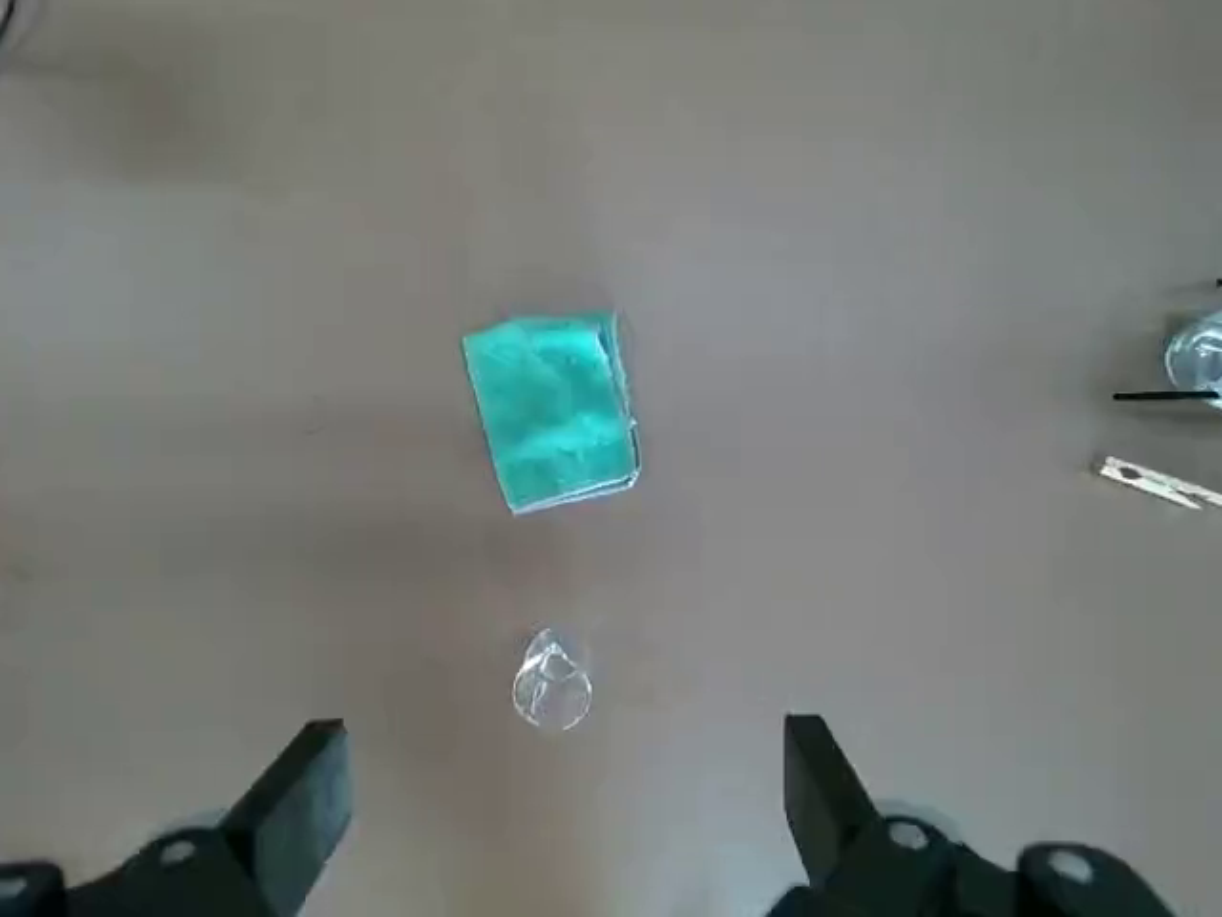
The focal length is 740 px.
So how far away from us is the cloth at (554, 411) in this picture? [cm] Around 58.0 centimeters.
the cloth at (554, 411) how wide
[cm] Approximately 11.9 centimeters.
